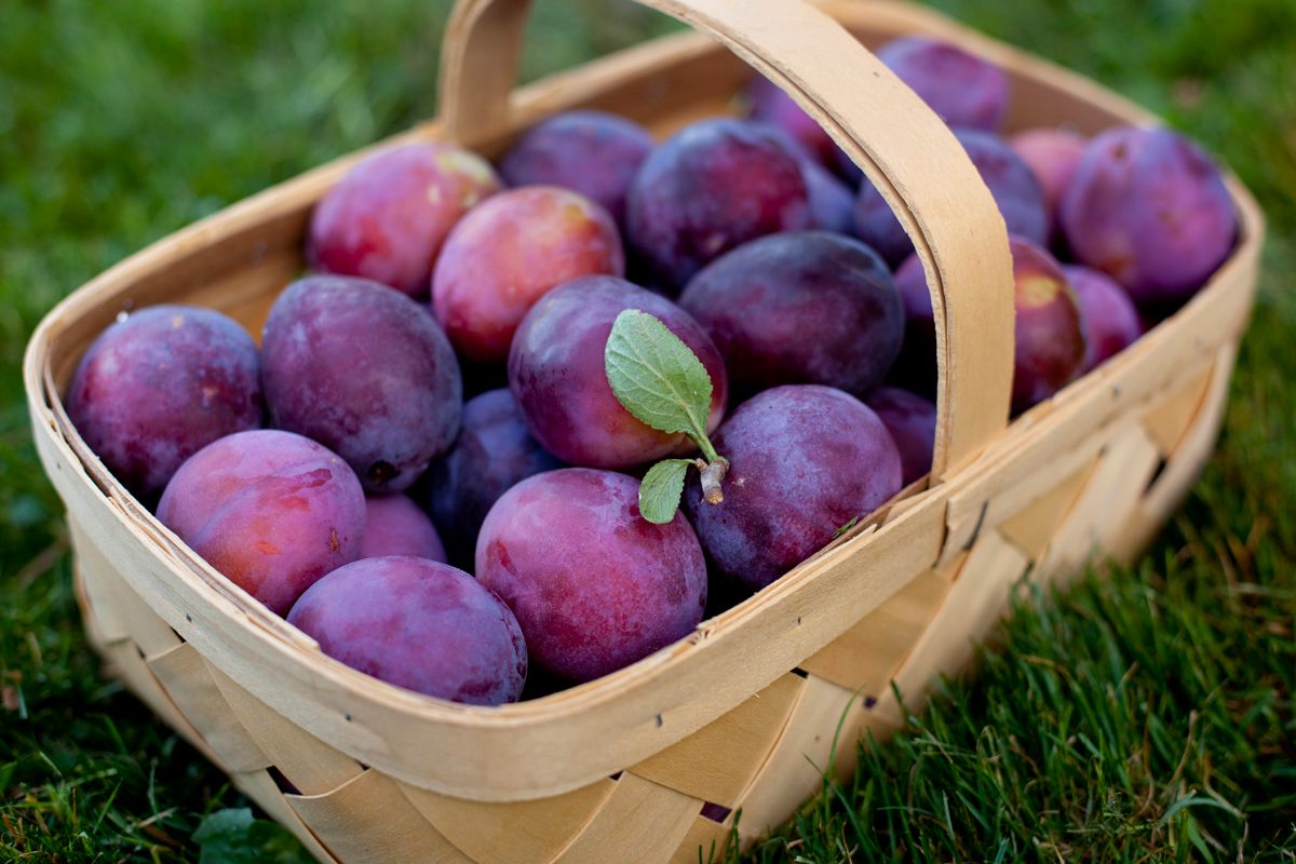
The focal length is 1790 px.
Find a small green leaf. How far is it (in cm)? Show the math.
Pixel: (657, 376)
Endpoints: (616, 320), (704, 440)
Size in pixels = sqrt((704 - 616)**2 + (440 - 320)**2) = 149 px
Real size ~ 3.4 cm
Distance = focal length * real size / size in pixels = 1790 * 3.4 / 149 = 40.8 cm
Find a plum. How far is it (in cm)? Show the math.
Pixel: (417, 629)
Endpoints: (306, 592), (524, 664)
Size in pixels = sqrt((524 - 306)**2 + (664 - 592)**2) = 230 px
Real size ~ 5.0 cm
Distance = focal length * real size / size in pixels = 1790 * 5.0 / 230 = 38.9 cm
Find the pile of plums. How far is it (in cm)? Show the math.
Pixel: (512, 409)
Endpoints: (149, 500), (1219, 192)
Size in pixels = sqrt((1219 - 149)**2 + (500 - 192)**2) = 1113 px
Real size ~ 28.2 cm
Distance = focal length * real size / size in pixels = 1790 * 28.2 / 1113 = 45.4 cm
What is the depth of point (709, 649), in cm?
37.8
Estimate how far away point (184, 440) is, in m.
0.44
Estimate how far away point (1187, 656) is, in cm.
47.5
